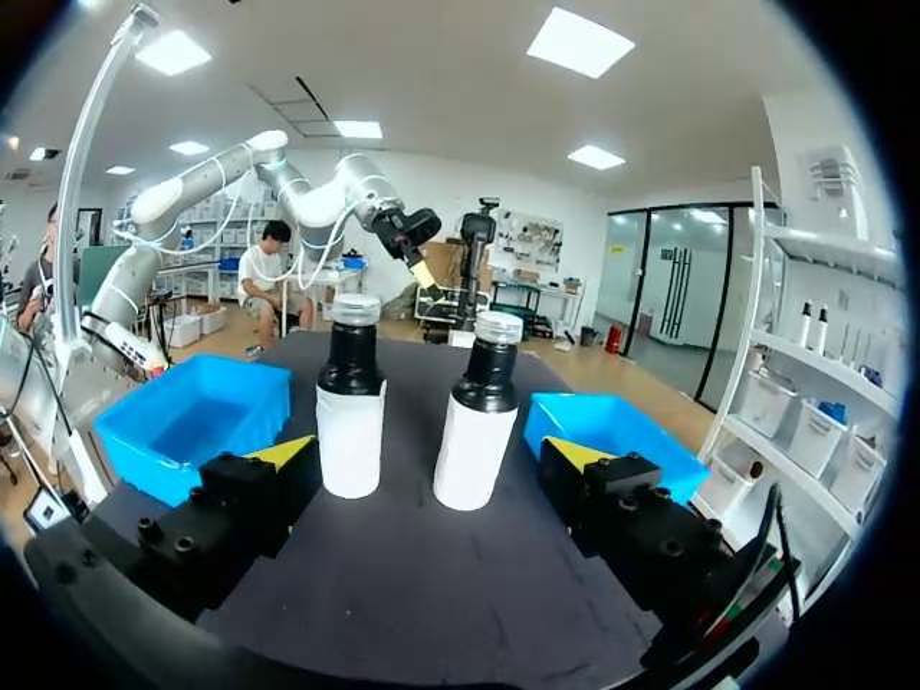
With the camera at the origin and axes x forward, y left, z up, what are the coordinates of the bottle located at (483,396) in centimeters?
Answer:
(24.7, -3.4, -5.0)
